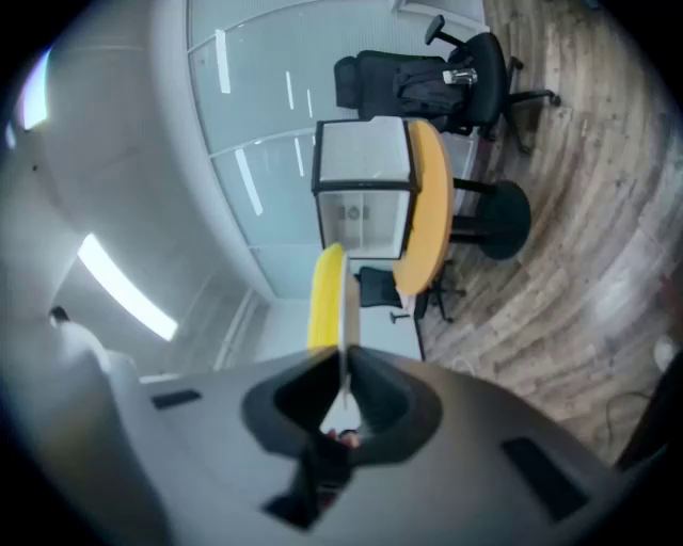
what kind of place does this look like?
an office-like room

Estimate, in the real 3D scene, the distance from the surface at [447, 138] to the surface at [299, 154]. (in centimetres) Leave out the unit.
112.6

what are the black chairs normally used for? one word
sitting

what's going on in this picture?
a gripper is holding something yellow and whitish in front of an open white box with a black frame on a round table, in a room turned sideways.

